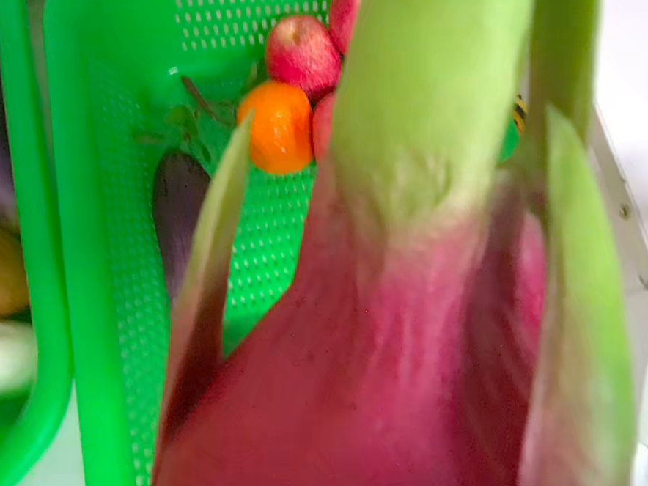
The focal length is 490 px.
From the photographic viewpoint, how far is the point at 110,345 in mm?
257

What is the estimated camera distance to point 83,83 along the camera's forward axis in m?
0.29

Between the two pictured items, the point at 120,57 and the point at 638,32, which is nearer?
the point at 638,32

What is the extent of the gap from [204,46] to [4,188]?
0.524 feet

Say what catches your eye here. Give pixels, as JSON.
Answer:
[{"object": "pink dragon fruit", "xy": [388, 440]}]

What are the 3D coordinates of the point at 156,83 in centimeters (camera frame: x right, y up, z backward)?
(-12.1, 11.1, -38.0)

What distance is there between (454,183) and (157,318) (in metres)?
0.28

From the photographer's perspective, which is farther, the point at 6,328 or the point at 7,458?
the point at 6,328

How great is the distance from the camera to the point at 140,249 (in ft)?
1.02

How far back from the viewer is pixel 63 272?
10.30 inches

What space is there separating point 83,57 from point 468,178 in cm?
29.8

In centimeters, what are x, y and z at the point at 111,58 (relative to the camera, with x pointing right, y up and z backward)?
(-13.3, 11.1, -33.2)

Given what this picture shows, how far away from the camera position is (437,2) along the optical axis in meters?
0.07

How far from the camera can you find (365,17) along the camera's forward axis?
7.1 cm

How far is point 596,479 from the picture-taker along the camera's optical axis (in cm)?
5.8

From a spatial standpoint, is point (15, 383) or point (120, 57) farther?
point (120, 57)

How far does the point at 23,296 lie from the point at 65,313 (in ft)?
0.23

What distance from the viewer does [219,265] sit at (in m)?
0.08
